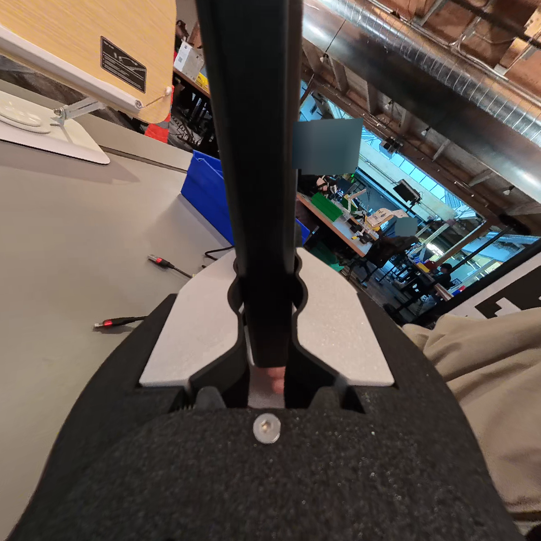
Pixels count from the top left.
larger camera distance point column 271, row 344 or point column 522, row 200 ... point column 522, row 200
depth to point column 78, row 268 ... 9.8 inches
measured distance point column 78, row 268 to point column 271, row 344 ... 9.9 inches
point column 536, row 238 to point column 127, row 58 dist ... 288.7 inches
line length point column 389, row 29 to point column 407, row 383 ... 179.9 inches
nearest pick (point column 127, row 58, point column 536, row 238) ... point column 127, row 58
